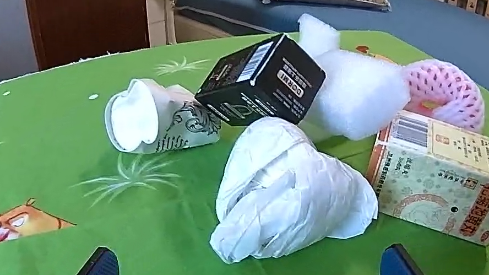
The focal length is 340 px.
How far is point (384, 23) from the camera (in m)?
1.11
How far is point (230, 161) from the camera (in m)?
0.18
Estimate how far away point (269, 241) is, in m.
0.16
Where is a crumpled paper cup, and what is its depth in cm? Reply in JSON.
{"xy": [156, 123], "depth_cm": 21.1}
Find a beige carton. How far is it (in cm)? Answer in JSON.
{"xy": [442, 178], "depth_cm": 17.4}
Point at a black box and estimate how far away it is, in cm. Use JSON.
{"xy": [263, 82], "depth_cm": 17.7}
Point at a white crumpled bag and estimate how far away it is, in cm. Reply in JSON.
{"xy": [288, 189], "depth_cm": 15.1}
